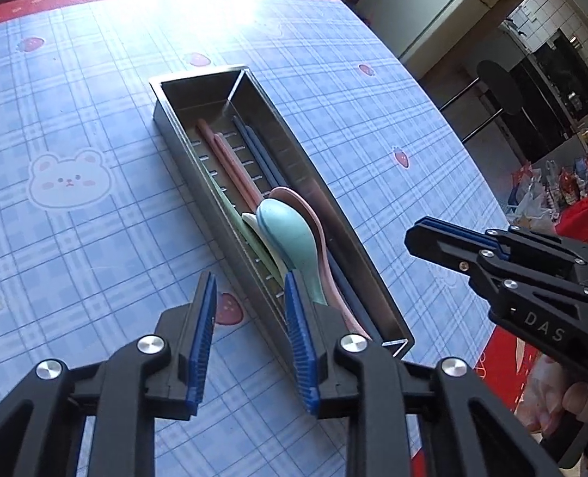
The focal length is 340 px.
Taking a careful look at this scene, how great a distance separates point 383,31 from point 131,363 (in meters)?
2.02

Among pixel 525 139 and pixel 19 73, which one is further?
pixel 525 139

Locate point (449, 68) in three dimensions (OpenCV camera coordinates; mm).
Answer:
(1132, -1130, 1953)

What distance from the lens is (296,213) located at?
0.831ft

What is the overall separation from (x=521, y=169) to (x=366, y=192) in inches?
127.13

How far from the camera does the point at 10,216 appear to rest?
0.17 metres

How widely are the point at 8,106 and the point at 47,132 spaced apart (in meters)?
0.05

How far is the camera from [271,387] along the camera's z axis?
0.23 metres

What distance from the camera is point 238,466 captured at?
196 mm

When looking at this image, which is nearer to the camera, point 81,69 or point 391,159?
point 81,69

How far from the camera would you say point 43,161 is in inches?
7.72

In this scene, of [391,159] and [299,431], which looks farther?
[391,159]

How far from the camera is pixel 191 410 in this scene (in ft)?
0.22

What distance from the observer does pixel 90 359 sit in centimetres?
17.6

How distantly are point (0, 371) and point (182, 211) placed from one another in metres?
0.18

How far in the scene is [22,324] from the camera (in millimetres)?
158

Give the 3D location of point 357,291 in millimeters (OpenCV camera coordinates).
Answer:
(55, 46, 285)

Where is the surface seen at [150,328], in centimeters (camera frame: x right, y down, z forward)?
(-9.3, 6.2, 20.4)

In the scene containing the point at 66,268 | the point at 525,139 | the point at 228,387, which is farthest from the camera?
the point at 525,139

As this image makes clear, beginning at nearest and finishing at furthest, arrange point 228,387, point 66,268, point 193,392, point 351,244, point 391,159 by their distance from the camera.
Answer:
point 193,392
point 66,268
point 228,387
point 351,244
point 391,159

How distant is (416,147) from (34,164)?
17.60 inches

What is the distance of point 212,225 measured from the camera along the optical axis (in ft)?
0.81

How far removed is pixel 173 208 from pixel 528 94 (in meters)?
3.65
